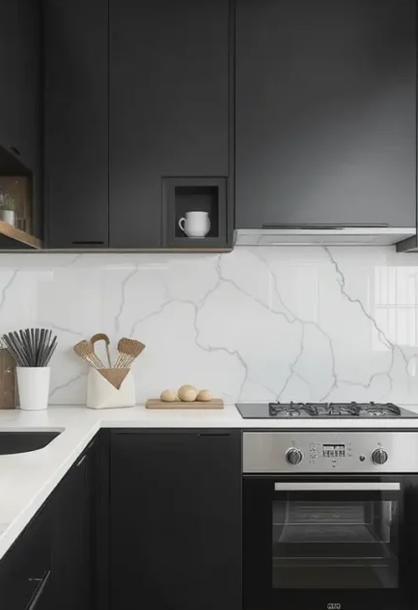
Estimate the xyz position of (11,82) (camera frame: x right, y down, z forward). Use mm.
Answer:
(-654, -736, 2590)

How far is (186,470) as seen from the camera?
2.82 metres

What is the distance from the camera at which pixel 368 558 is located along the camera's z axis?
2.84 m

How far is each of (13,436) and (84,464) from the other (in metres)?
0.29

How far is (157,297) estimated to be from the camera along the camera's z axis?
3.37m

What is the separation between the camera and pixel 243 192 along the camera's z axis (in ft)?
10.0

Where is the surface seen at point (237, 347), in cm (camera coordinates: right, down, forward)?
(12, 18, 338)

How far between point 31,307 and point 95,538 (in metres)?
1.07

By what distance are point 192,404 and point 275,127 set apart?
3.74 feet

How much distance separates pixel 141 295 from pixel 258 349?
0.55 m

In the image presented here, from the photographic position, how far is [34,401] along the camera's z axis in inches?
120

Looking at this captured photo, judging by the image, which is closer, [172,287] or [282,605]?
[282,605]

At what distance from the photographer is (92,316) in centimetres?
336

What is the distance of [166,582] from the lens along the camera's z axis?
9.21ft

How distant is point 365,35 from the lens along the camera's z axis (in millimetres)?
3092

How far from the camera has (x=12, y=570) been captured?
1.47 metres

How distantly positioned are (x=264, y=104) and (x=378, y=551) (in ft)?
5.69

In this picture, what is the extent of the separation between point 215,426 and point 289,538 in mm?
488

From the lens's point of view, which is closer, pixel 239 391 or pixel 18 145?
pixel 18 145

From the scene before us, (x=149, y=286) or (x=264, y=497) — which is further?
(x=149, y=286)

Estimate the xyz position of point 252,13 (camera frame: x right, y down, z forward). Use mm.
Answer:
(168, -1133, 3080)
